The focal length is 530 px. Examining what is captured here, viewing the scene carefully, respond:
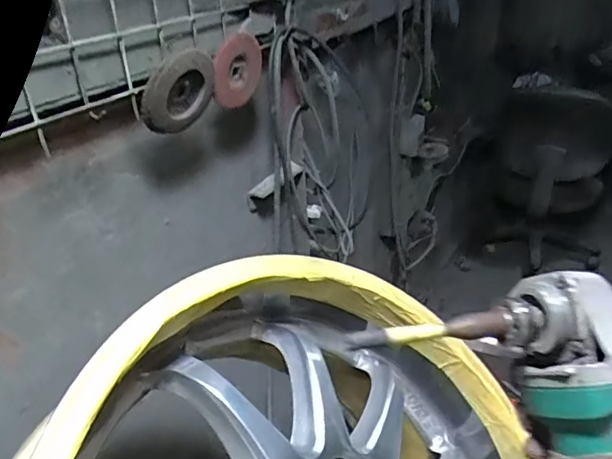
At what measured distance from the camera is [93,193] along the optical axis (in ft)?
1.921

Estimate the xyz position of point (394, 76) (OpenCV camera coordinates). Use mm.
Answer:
(209, -363, 1250)

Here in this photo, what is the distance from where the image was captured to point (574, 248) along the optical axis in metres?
2.021

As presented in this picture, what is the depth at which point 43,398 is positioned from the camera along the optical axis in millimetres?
575

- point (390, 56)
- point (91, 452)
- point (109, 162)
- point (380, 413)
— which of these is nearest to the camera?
point (91, 452)

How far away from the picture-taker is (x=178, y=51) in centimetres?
57.0

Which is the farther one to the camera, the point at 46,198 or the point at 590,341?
the point at 46,198

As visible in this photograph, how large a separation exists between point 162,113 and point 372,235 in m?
0.939

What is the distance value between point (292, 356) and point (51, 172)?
0.305 m

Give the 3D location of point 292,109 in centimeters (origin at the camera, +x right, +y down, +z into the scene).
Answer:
(-2.0, -18.1, 79.7)

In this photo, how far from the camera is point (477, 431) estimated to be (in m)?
0.586

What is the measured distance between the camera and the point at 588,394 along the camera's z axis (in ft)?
0.971

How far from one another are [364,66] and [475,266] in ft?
3.969

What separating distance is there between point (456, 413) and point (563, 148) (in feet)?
4.577

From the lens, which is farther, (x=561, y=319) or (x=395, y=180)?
(x=395, y=180)

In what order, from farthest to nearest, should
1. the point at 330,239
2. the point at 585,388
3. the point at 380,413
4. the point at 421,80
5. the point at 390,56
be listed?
the point at 421,80 → the point at 390,56 → the point at 330,239 → the point at 380,413 → the point at 585,388

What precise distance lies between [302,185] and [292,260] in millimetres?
432

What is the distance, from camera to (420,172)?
1.491 metres

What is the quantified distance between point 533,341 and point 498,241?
1.828 m

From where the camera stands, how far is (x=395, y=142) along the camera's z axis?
1313 millimetres

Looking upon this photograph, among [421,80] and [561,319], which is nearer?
[561,319]

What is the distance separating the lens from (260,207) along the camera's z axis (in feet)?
2.736

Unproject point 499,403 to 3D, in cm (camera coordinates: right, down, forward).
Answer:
(19.7, 17.8, 53.8)
